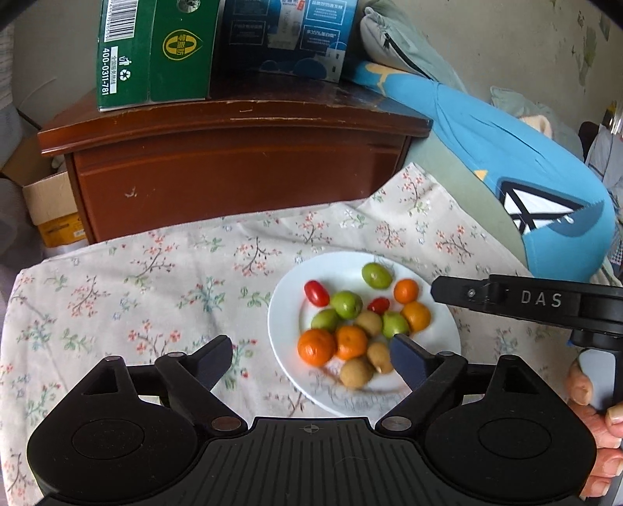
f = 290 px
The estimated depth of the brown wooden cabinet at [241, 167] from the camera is 12.5 in.
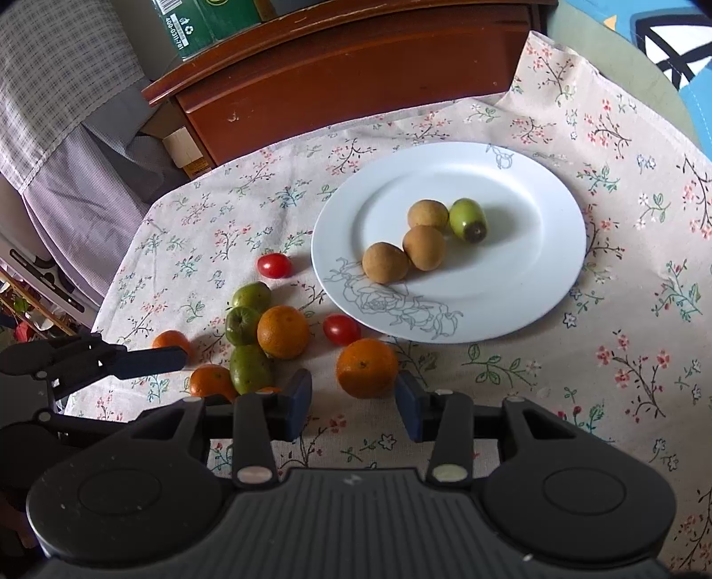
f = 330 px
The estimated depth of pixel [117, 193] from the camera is 18.7 in.
